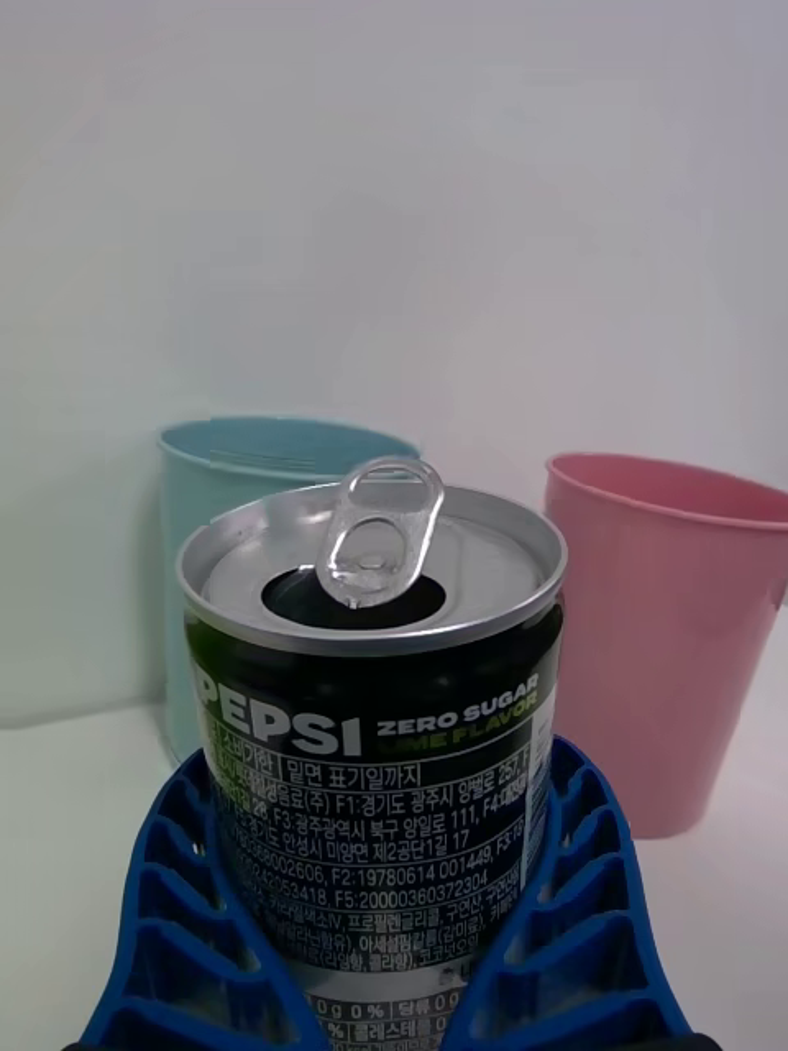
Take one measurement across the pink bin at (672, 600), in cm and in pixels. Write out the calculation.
True span: about 26.7 cm
Opposite edges: (667, 462), (667, 835)
Span in the image = 835 - 462 = 373 px
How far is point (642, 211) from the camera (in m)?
0.573
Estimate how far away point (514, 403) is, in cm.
58.3
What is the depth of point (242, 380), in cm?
45.7
